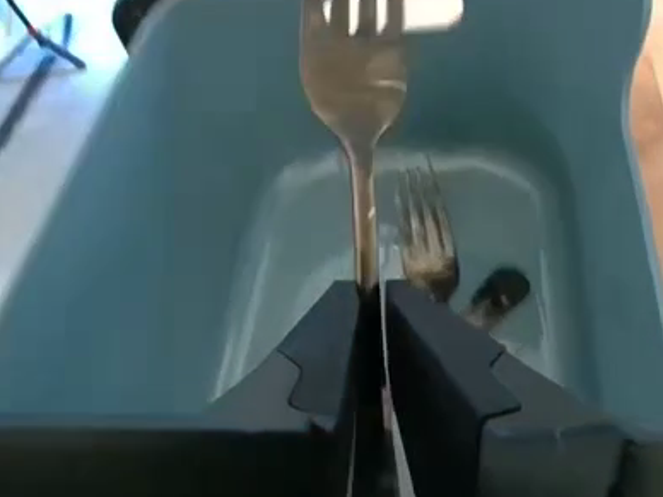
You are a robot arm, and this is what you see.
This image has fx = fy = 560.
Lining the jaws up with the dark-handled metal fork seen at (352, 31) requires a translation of 0 cm left and 5 cm up.
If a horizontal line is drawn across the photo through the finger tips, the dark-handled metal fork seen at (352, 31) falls above it.
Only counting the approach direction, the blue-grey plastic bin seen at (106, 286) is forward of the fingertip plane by 7 cm.
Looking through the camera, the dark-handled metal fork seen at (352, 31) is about 11 cm away.
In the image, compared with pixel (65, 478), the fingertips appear higher.
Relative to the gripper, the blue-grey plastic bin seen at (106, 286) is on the left.
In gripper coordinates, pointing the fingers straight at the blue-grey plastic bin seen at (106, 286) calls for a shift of 8 cm left and 3 cm down.
